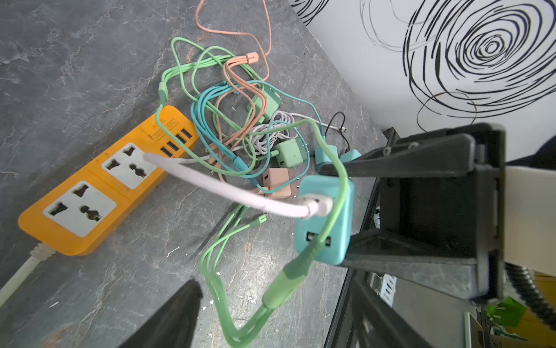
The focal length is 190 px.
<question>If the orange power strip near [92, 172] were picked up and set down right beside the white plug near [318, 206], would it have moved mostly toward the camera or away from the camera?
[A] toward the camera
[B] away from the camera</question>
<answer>[A]</answer>
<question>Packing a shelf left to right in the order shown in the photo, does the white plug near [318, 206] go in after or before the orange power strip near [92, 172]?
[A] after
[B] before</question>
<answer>[A]</answer>
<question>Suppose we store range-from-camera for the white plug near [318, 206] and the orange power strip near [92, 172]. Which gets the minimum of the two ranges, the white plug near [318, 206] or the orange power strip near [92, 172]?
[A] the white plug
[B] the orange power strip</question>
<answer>[A]</answer>
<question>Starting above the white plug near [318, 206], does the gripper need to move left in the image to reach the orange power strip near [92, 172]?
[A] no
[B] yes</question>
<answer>[B]</answer>
